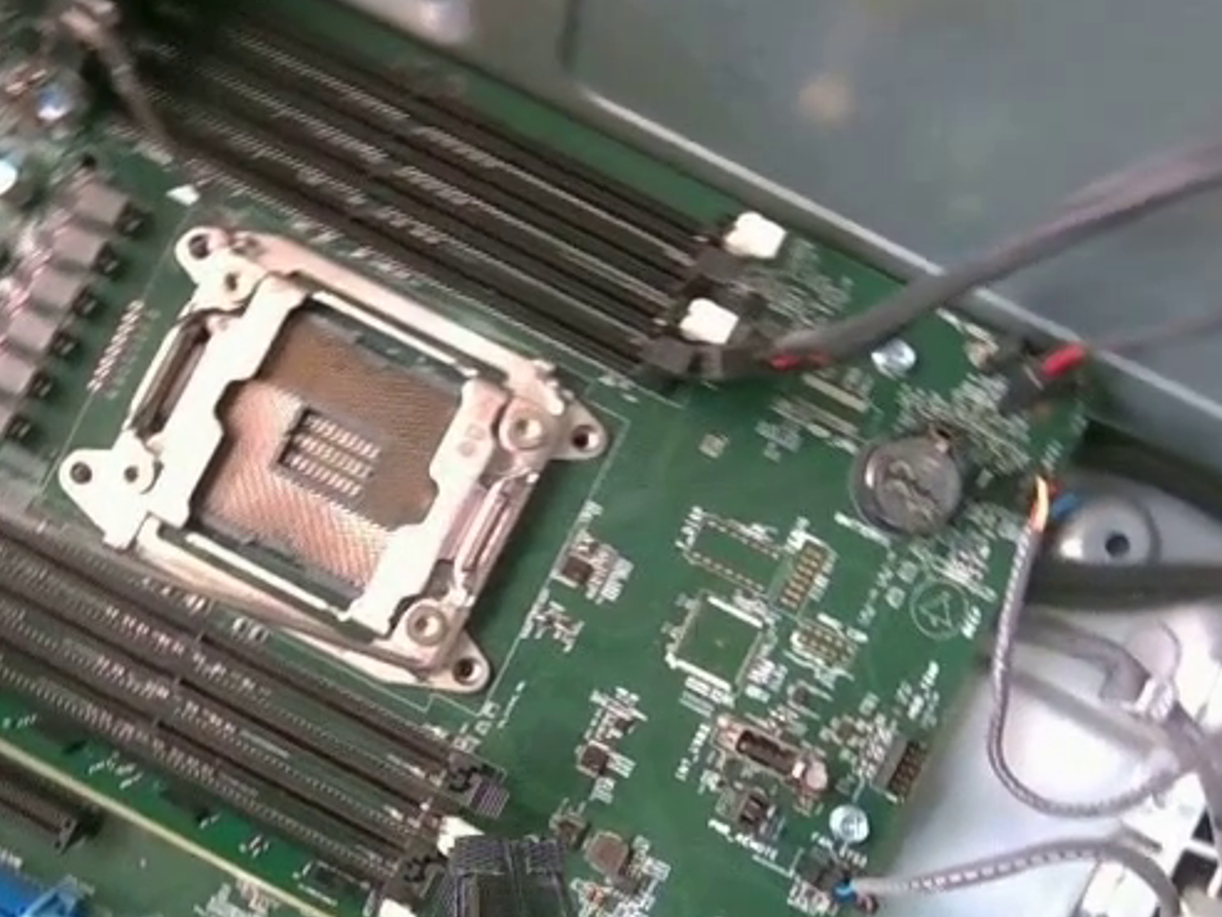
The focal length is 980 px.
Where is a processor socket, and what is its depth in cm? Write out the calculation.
Location: (329, 458)
Opposite edges: (149, 369), (505, 542)
Span in pixels = sqrt((505 - 149)^2 + (542 - 369)^2) = 396 px
Actual span ≈ 8.4 cm
Depth = focal length * actual span / span in pixels = 980 * 8.4 / 396 = 20.8 cm
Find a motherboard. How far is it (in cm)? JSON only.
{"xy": [239, 478], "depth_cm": 21.0}
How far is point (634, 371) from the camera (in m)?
0.21
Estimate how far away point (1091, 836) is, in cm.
21.5
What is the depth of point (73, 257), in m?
0.21
